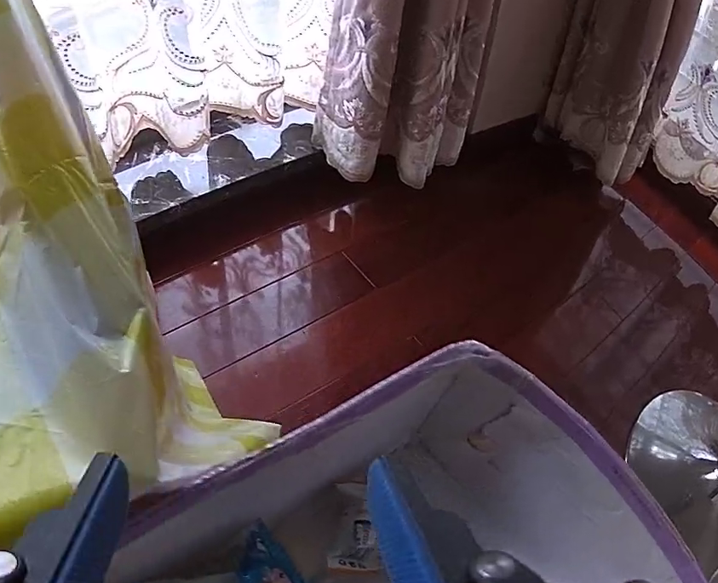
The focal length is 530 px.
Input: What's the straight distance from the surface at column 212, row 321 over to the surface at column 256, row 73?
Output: About 0.523 m apart.
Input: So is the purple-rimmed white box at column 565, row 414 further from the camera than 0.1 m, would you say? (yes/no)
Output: yes
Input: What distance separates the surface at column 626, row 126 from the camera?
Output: Somewhere near 1.156 m.
